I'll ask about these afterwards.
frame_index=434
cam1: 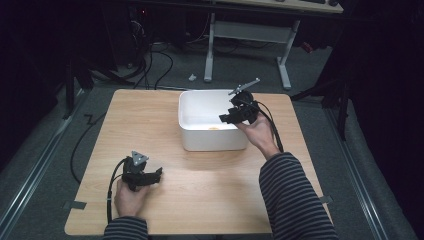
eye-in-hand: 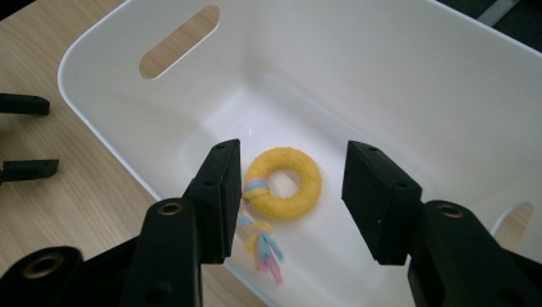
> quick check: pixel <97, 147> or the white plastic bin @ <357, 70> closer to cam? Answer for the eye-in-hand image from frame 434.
the white plastic bin @ <357, 70>
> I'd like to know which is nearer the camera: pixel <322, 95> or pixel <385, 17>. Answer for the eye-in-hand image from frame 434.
pixel <385, 17>
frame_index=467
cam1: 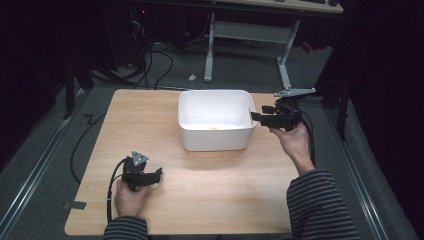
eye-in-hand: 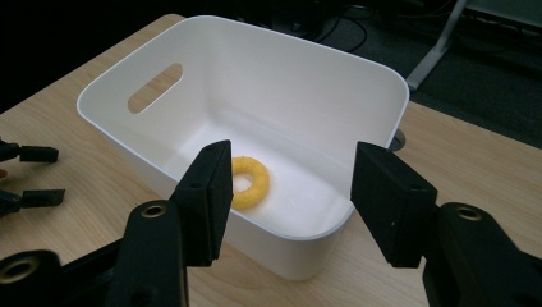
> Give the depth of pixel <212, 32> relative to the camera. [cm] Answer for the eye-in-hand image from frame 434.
about 23.1 cm
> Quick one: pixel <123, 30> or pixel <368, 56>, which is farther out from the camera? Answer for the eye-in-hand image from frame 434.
pixel <368, 56>
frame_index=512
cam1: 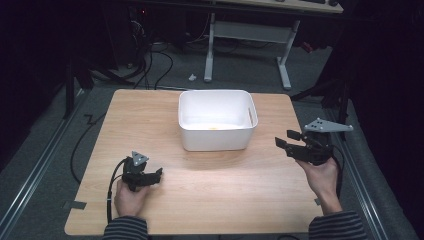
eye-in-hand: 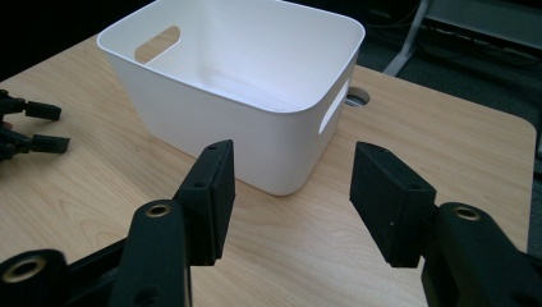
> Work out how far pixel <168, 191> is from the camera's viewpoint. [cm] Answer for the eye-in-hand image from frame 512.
about 34.5 cm
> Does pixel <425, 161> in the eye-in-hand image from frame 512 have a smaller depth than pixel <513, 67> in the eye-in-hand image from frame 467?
yep
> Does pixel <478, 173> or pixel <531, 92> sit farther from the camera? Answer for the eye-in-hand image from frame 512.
pixel <531, 92>
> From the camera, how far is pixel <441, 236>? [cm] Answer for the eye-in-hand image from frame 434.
about 6.0 cm
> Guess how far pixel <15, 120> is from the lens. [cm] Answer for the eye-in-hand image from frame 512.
about 42.7 cm
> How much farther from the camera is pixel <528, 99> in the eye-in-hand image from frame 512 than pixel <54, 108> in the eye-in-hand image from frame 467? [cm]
96.2 cm
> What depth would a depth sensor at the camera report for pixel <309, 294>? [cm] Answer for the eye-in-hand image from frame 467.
about 27.3 cm
